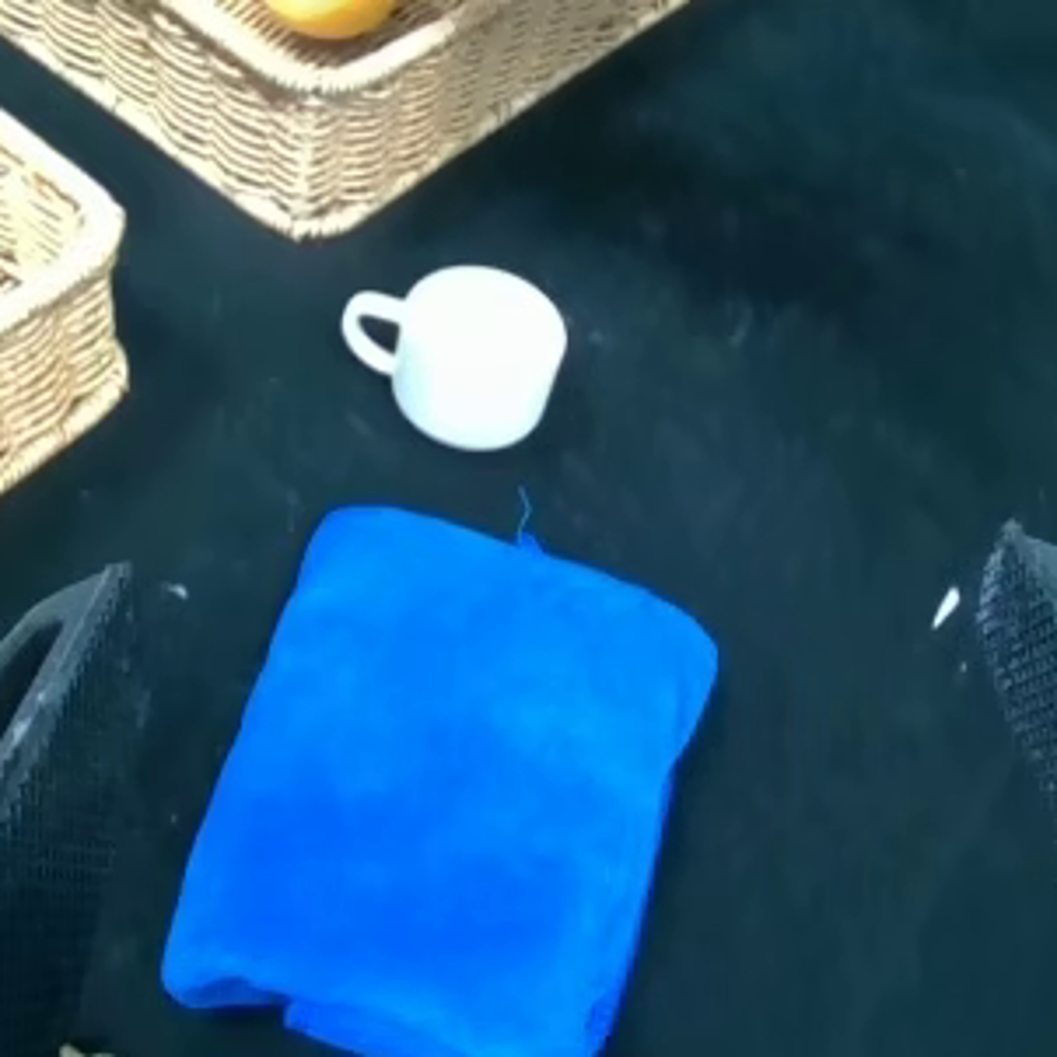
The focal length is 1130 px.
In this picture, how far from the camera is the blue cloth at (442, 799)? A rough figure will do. Around 29 cm
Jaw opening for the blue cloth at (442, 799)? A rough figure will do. Around 11 cm
